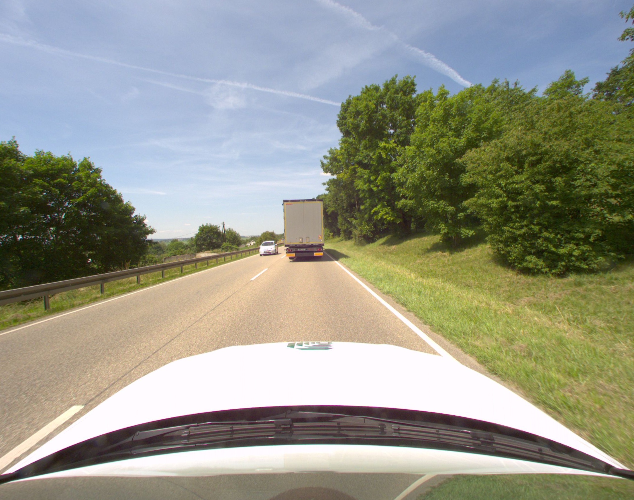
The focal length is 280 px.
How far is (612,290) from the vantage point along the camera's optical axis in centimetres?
684

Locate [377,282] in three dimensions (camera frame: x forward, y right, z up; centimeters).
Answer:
(889, 189, -99)

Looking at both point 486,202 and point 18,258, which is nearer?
point 486,202

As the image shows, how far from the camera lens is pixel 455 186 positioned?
613 inches

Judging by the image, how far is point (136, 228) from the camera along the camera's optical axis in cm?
2465

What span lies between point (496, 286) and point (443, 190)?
9.10 meters

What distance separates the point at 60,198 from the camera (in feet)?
65.6

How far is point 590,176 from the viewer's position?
772 centimetres

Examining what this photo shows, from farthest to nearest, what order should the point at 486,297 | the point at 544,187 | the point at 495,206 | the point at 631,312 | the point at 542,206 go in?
the point at 495,206, the point at 542,206, the point at 544,187, the point at 486,297, the point at 631,312

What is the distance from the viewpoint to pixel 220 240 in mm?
71875

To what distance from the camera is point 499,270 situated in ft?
34.3

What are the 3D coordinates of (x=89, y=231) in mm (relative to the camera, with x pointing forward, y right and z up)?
(21019, -17829, 1444)

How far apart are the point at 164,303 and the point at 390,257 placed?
15.1m

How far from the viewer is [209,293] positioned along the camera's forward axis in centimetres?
814

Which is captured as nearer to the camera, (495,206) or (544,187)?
(544,187)

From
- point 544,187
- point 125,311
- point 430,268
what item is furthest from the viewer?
point 430,268

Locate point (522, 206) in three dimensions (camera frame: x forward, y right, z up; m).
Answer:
(8.85, 6.38, 1.37)

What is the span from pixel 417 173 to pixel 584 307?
11342 millimetres

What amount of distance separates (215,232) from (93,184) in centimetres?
5307

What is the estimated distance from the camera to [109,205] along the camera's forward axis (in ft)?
71.0

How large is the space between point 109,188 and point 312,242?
17388 millimetres

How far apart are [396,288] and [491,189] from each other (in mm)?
5541

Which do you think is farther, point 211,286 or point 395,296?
point 211,286
